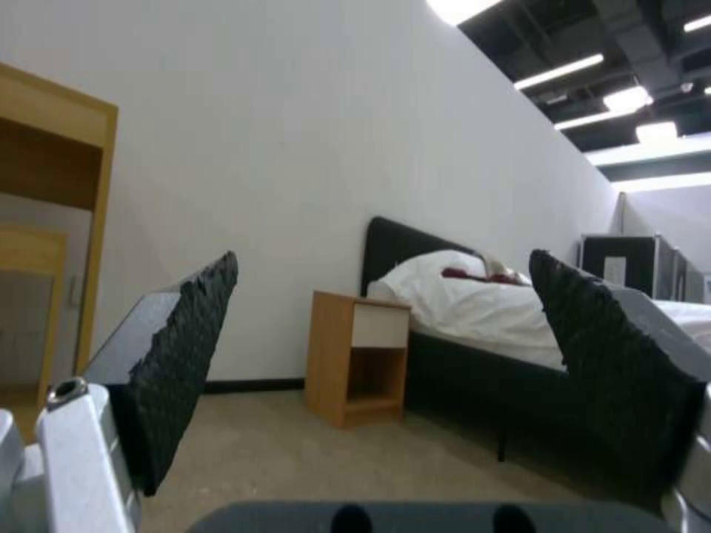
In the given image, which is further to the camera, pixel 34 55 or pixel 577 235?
pixel 577 235

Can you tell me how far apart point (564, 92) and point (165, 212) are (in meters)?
5.665

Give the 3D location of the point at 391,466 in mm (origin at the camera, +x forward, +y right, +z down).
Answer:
(1251, 119, 517)

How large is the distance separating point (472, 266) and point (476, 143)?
1034 millimetres

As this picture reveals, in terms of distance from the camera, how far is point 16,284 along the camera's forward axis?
1.219m

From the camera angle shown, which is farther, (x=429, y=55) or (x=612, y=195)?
(x=612, y=195)

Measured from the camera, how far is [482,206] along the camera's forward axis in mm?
2818

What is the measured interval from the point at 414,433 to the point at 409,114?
146.6cm

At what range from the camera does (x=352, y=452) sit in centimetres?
131.5

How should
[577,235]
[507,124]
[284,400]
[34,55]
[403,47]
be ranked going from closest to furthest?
[34,55] → [284,400] → [403,47] → [507,124] → [577,235]

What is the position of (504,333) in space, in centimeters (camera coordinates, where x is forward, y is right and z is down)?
(142.2, 58.0, 19.5)

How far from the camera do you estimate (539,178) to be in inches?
129.44

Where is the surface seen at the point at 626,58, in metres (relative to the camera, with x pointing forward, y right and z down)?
(4.743, 3.528, -2.061)

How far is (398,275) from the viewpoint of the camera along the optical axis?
186.4cm

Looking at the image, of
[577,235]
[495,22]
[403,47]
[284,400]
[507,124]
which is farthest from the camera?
[495,22]

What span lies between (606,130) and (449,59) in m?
4.686

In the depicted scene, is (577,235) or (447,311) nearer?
(447,311)

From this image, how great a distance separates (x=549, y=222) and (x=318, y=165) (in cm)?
254.8

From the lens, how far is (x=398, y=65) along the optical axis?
224.3 cm

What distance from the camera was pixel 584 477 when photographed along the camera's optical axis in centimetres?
135.7

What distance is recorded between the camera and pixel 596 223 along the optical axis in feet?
13.420

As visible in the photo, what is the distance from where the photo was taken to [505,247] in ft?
9.966

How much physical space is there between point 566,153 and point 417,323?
2783 millimetres
